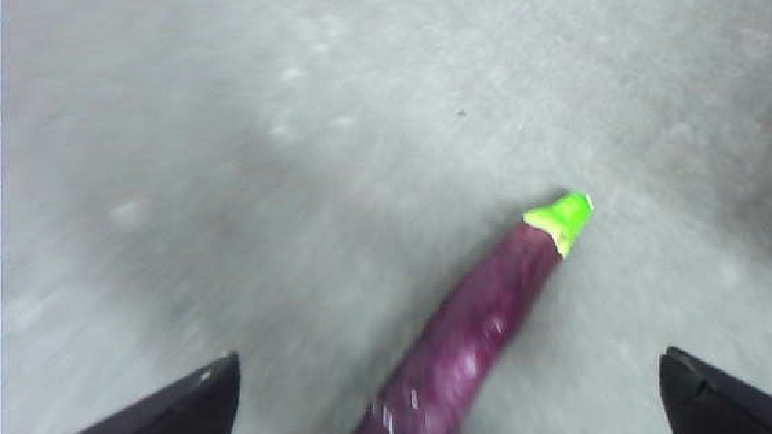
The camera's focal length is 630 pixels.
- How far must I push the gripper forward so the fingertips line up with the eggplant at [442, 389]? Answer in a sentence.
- To be level with the eggplant at [442, 389], the gripper must still advance 9.2 cm.
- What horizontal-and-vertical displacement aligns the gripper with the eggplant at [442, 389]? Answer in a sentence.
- Lining up the fingers on the eggplant at [442, 389] means moving them 0.4 cm left and 6.5 cm down.
